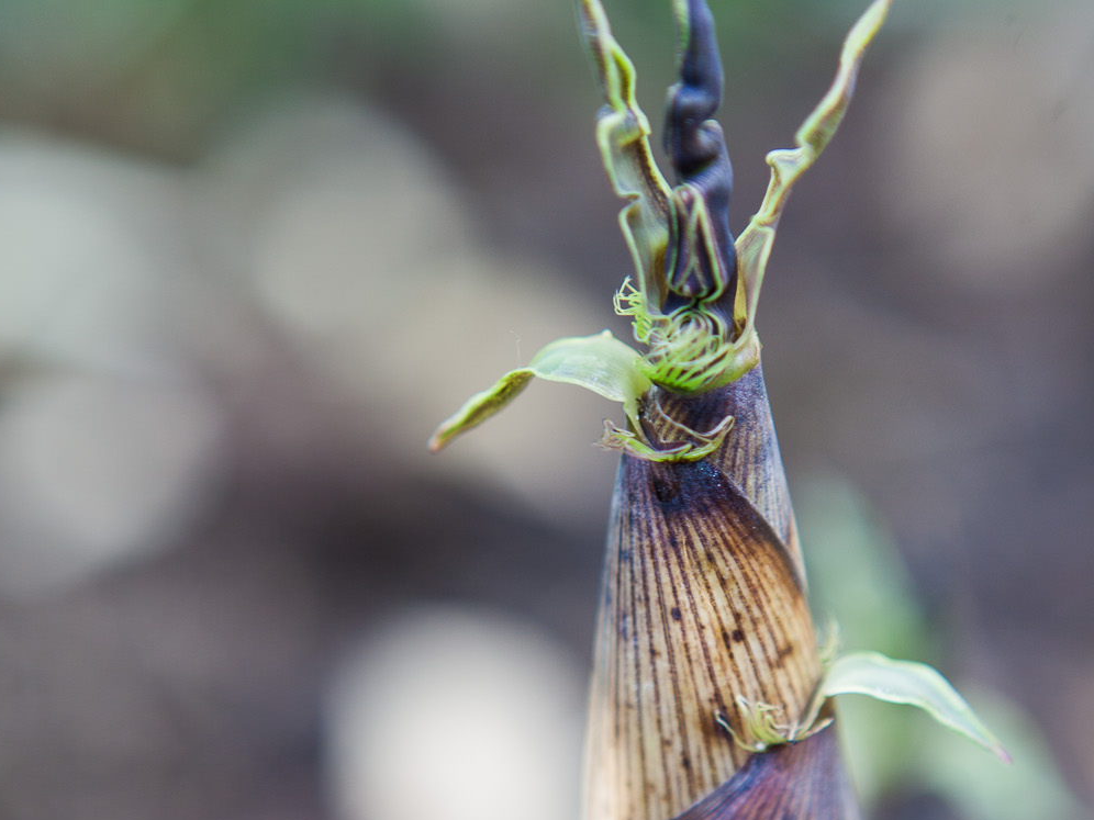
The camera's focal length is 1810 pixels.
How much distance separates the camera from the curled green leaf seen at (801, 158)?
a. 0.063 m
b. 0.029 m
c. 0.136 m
c.
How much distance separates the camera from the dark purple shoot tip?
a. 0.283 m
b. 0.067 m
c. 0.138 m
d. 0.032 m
c.
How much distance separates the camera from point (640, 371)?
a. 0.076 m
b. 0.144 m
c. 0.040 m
b.
